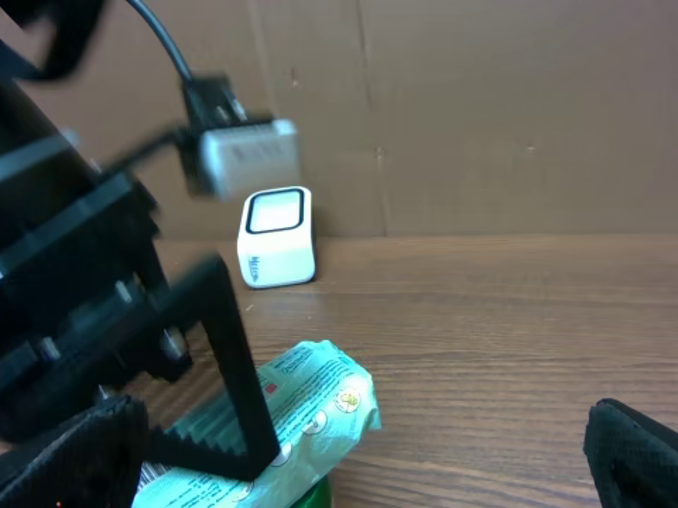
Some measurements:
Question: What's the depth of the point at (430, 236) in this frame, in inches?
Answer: About 24.7 inches

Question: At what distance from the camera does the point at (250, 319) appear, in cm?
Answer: About 50.2 centimeters

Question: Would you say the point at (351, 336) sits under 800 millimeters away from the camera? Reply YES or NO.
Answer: YES

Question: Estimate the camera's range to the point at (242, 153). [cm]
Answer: About 17.6 centimeters

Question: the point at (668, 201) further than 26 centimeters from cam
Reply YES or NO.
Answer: YES

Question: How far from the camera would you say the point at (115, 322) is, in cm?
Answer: About 12.3 centimeters

